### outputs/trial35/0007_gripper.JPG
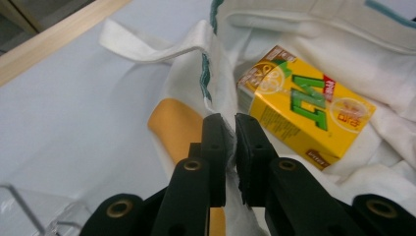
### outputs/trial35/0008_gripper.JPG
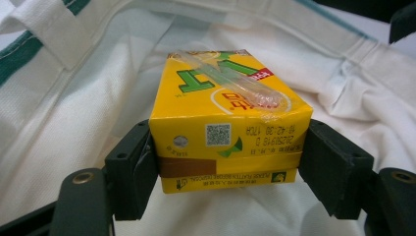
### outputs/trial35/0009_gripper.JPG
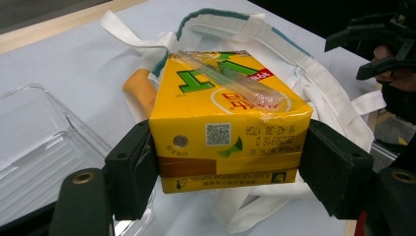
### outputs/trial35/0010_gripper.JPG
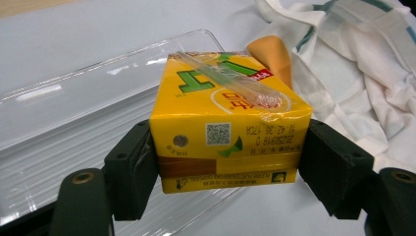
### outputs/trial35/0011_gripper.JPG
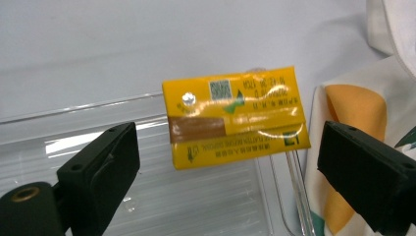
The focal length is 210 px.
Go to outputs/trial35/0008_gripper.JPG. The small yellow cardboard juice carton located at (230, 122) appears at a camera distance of 0.08 m.
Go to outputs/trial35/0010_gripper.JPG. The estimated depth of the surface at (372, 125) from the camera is 0.30 m.
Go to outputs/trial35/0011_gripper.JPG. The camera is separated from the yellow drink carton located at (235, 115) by 0.11 m.
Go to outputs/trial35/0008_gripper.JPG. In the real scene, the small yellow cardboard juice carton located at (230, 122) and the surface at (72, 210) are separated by 0.05 m, point to point.
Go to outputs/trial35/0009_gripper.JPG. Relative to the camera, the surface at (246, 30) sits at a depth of 0.33 m.
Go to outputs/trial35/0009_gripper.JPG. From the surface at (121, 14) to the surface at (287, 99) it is 0.43 m.
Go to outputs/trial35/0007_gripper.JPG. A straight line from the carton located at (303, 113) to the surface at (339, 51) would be 0.10 m long.
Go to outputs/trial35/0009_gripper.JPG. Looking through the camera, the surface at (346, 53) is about 0.51 m away.
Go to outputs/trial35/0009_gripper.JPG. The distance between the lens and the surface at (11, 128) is 0.24 m.
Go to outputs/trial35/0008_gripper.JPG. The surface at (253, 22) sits 0.21 m from the camera.
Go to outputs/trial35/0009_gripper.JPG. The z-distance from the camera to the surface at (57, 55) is 0.32 m.
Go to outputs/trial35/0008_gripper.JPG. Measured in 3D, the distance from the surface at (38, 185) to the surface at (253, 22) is 0.21 m.
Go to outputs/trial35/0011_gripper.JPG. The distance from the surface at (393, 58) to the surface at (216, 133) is 0.20 m.
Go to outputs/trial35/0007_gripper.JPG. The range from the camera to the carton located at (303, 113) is 0.18 m.
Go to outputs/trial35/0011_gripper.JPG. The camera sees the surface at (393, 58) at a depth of 0.20 m.
